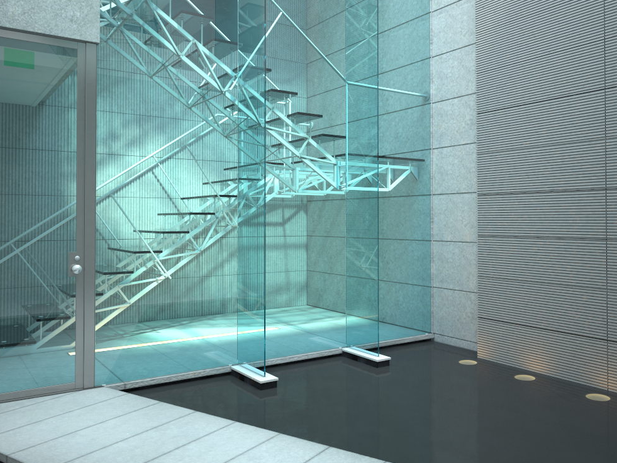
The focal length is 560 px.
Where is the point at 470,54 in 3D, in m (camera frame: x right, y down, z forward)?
(1.33, -1.45, 4.51)

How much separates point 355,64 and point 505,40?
111 centimetres

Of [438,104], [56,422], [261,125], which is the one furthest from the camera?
[438,104]

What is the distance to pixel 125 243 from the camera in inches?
135

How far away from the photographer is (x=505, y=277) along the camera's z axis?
4.05 metres

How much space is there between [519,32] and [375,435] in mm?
2911

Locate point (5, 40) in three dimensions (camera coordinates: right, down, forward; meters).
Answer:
(-1.67, -1.05, 3.04)

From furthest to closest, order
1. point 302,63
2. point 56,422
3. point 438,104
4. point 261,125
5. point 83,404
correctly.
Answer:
point 438,104 > point 302,63 > point 261,125 > point 83,404 > point 56,422

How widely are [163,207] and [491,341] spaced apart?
2.56 metres

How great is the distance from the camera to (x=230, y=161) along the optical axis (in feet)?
12.5

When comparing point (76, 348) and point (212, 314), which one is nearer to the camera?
point (76, 348)

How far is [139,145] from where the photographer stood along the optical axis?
11.3 ft

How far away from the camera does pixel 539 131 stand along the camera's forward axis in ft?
12.5

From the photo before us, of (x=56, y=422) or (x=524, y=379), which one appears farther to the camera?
(x=524, y=379)

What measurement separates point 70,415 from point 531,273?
3010 millimetres

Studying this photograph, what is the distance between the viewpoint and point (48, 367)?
3199 mm

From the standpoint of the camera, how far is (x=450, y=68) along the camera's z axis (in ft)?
15.4

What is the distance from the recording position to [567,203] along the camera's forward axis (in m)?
3.65

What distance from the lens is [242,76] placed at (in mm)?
3761

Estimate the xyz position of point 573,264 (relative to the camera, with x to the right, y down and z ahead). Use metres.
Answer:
(1.71, 0.21, 3.62)

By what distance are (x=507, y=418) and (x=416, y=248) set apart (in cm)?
200

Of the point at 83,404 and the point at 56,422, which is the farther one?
the point at 83,404

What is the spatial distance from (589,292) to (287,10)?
111 inches
